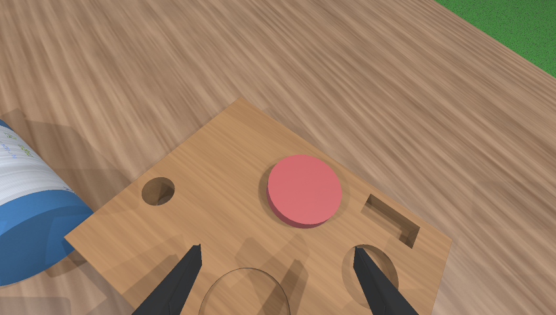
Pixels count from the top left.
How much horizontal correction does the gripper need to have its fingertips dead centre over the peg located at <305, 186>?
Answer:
5.4 cm.
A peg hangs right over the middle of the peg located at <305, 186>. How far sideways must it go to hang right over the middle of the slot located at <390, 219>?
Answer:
6.7 cm.
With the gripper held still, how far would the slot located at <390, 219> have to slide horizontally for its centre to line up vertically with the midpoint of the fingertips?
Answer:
9.3 cm.
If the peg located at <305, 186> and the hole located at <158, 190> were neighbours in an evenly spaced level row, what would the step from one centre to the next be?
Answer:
9.8 cm.
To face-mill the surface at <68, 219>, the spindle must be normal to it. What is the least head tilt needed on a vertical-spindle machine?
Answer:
90 deg.
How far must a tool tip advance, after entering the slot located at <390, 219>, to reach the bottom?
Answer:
1.3 cm.
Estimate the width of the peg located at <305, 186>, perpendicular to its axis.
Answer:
5.2 cm.
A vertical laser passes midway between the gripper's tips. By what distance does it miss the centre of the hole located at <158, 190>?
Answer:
8.7 cm.
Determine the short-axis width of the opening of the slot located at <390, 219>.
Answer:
1.9 cm.
